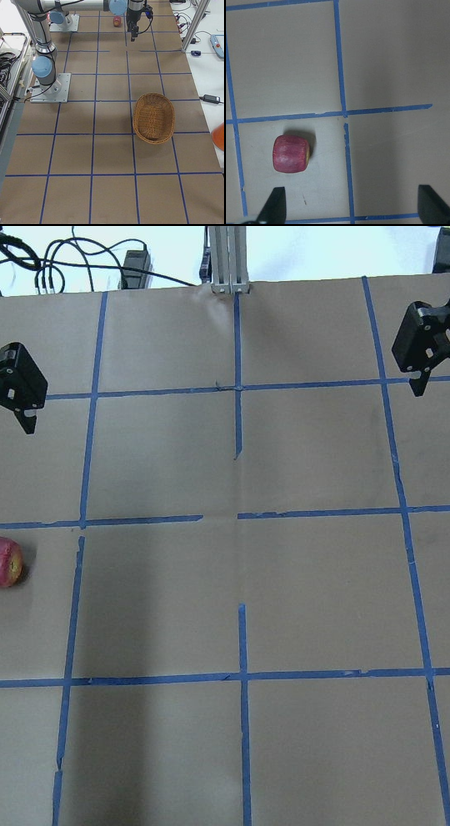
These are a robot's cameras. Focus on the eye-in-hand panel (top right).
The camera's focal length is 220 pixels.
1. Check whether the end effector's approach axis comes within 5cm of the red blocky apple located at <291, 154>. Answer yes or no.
no
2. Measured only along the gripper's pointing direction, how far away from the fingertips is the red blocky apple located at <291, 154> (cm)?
24.2
